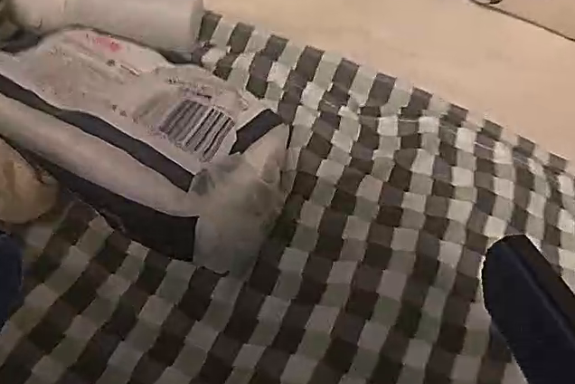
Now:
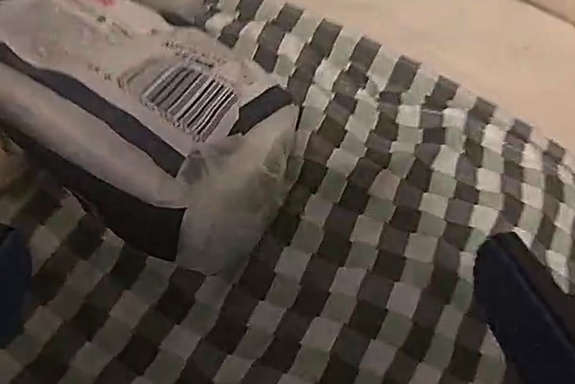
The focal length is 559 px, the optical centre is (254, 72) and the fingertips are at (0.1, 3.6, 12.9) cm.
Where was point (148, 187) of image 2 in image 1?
[164, 200]
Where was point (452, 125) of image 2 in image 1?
[427, 131]
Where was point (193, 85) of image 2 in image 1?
[196, 115]
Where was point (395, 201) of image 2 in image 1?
[379, 201]
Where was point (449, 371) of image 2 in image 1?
[438, 345]
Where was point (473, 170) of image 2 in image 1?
[448, 169]
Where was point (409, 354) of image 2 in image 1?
[400, 332]
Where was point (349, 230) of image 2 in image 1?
[340, 229]
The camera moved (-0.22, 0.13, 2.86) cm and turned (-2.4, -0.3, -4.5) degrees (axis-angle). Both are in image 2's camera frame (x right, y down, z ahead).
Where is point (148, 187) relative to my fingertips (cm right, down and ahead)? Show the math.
Same point in image 1: (164, 200)
Lens distortion: too large to triangulate
Depth by eye ≈ 12.8 cm
Right of the camera = (x - centre x) × depth / focal length = (148 - 254) × 12.8 / 559 = -2.4 cm
Down from the camera = (y - centre y) × depth / focal length = (187 - 72) × 12.8 / 559 = 2.6 cm
From the fingertips = (right, down, depth) - fingertips = (-2.4, 2.6, 12.8) - (0.1, 3.6, 12.9) = (-2.5, -1.0, -0.1) cm
Between the fingers? maybe
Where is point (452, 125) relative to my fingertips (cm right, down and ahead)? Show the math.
Same point in image 1: (427, 131)
Lens distortion: too large to triangulate
Depth by eye ≈ 20.7 cm
Right of the camera ≈ 7.7 cm
Down from the camera ≈ 2.0 cm
From the fingertips = (right, down, depth) - fingertips = (7.7, 2.0, 20.7) - (0.1, 3.6, 12.9) = (7.6, -1.6, 7.8) cm
Between the fingers? no
